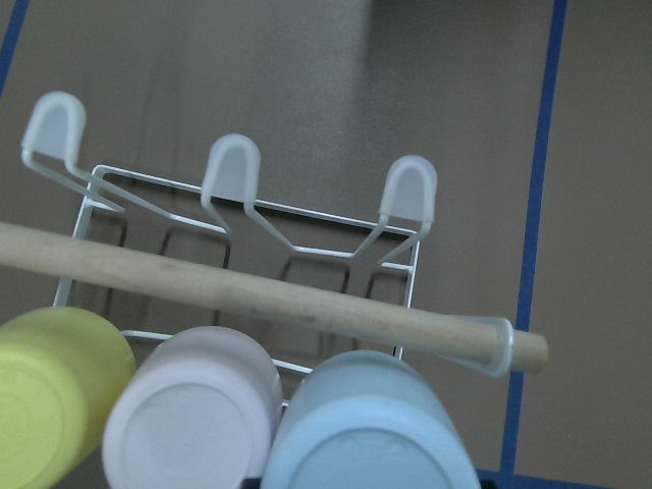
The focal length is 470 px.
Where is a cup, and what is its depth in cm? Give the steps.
Pixel: (194, 423)
Edges: (115, 407), (280, 407)
Size in the image = 280 - 115 = 165 px
Physical size ~ 5.9 cm
Distance = focal length * physical size / size in the image = 470 * 5.9 / 165 = 16.8 cm
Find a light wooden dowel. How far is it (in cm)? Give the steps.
Pixel: (33, 250)
Edges: (243, 314), (251, 275)
Size in the image = sqrt((251 - 243)**2 + (314 - 275)**2) = 40 px
Physical size ~ 1.3 cm
Distance = focal length * physical size / size in the image = 470 * 1.3 / 40 = 15.3 cm
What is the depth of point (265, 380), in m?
0.188
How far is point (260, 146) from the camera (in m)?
0.340
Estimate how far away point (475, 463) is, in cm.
32.0
